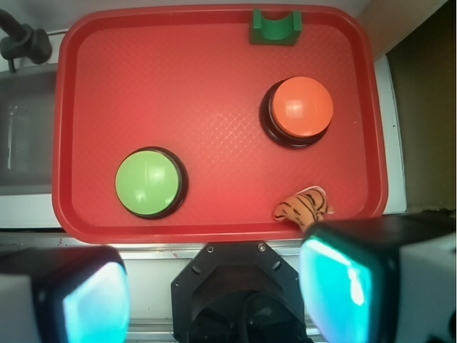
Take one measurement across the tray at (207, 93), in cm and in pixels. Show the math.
Physical size: about 40.3 cm
Opposite edges: (54, 128), (380, 118)
Size in the image = sqrt((380 - 54)^2 + (128 - 118)^2) = 326 px
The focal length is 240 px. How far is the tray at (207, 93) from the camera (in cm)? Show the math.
Depth = focal length * physical size / size in the image = 240 * 40.3 / 326 = 29.7 cm
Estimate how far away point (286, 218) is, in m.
0.28
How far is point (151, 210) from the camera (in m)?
0.25
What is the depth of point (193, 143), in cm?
29.2
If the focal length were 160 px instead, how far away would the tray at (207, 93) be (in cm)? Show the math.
Depth = focal length * physical size / size in the image = 160 * 40.3 / 326 = 19.8 cm
